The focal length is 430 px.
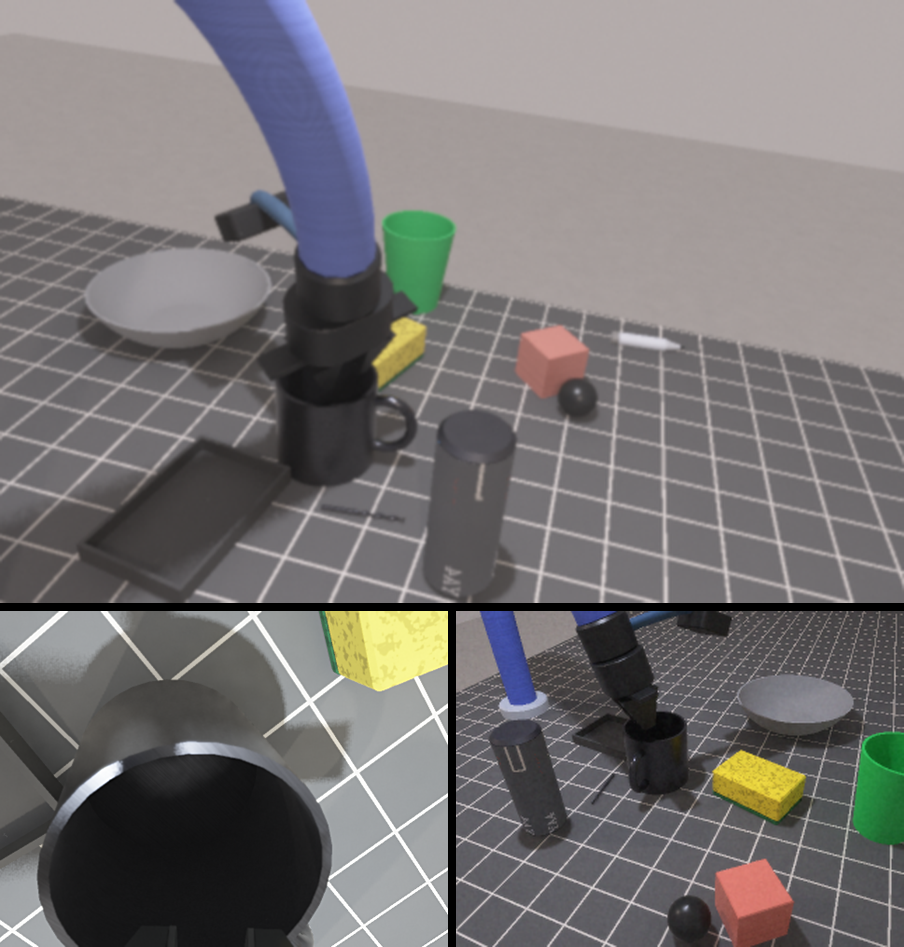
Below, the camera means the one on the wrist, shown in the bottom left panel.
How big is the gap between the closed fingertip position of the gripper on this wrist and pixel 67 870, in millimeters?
53

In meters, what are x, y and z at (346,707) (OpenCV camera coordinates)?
(0.057, -0.033, 0.201)

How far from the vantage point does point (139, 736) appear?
117 millimetres

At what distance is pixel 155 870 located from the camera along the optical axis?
191 mm

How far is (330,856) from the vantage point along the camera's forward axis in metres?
0.13

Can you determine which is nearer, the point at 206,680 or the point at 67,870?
the point at 67,870

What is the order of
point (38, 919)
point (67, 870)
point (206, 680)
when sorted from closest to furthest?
1. point (67, 870)
2. point (206, 680)
3. point (38, 919)

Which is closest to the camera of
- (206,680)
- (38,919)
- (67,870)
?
(67,870)

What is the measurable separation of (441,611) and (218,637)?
8.3 cm

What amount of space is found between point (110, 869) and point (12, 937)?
8.9 centimetres

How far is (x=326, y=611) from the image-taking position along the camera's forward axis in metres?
0.17

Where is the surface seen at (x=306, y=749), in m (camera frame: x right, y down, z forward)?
(0.040, -0.014, 0.206)

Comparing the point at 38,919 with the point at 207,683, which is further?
the point at 38,919

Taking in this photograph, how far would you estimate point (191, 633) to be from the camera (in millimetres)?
176

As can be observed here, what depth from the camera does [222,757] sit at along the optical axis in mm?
196

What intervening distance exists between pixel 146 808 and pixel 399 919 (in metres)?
0.17

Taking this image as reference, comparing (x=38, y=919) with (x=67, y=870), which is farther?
(x=38, y=919)

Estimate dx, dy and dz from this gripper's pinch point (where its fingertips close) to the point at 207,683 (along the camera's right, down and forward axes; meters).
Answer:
(-0.003, -0.088, 0.062)

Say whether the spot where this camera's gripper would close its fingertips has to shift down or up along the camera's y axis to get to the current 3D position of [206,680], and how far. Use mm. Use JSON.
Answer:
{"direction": "up", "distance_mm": 89}

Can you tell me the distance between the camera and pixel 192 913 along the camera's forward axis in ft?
0.55

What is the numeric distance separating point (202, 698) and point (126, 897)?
0.08 m

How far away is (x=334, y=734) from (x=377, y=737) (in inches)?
0.89

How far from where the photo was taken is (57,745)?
0.602 feet

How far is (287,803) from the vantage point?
157mm

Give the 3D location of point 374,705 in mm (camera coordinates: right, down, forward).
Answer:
(71, -35, 204)

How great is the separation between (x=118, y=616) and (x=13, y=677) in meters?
0.05
